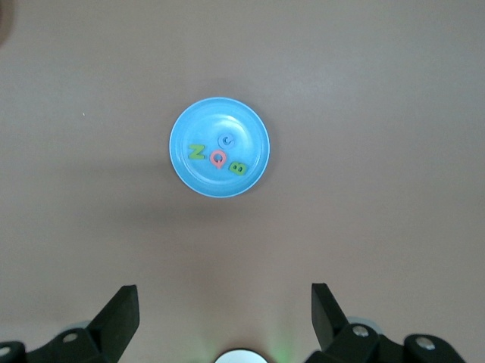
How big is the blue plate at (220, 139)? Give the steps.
Actual span ≈ 19.7 cm
Edge pixels: (183, 112), (255, 183)
Span in pixels = √((255 − 183)² + (183 − 112)²) = 101 px
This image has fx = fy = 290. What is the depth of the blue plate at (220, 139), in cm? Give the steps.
Depth = focal length × actual span / span in pixels = 290 × 19.7 / 101 = 56.6 cm
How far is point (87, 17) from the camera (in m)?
0.557
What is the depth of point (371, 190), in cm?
61.2
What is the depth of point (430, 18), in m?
0.538
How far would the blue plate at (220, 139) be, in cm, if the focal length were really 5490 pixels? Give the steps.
Depth = focal length × actual span / span in pixels = 5490 × 19.7 / 101 = 1070.8 cm
